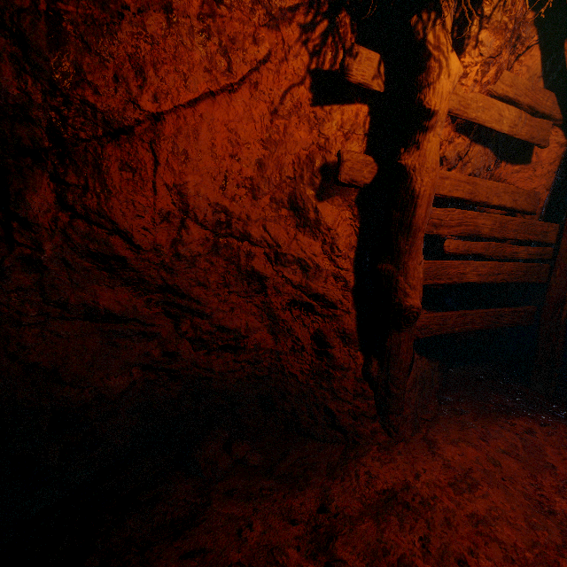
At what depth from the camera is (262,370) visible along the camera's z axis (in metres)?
2.58

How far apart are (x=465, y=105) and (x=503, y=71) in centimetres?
58

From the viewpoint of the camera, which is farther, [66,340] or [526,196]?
[526,196]

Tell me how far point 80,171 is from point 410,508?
9.50 ft

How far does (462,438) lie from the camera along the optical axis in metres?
2.51

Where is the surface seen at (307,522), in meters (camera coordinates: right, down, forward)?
(0.15, 1.47, 1.75)

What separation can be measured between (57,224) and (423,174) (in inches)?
94.4

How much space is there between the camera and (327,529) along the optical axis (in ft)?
5.65

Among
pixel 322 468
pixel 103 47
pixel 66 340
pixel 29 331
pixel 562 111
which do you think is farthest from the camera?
pixel 562 111

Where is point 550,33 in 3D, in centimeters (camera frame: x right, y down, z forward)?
(259, -242, 274)

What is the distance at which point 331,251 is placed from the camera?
2373 millimetres

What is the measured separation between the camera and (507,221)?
3029 mm

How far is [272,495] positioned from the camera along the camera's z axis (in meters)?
1.90

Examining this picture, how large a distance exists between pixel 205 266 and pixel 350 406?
1666 mm

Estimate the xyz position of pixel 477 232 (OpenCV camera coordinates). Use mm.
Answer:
(1959, -516, 2869)

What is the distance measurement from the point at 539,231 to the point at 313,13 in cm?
331

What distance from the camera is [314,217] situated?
2.31 meters

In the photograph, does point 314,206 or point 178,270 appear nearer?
point 178,270

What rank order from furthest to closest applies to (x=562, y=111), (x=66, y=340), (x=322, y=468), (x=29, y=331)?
(x=562, y=111)
(x=322, y=468)
(x=66, y=340)
(x=29, y=331)

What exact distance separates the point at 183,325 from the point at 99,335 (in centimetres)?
58

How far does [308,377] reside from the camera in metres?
2.50

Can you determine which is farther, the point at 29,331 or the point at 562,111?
the point at 562,111

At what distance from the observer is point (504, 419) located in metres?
2.86
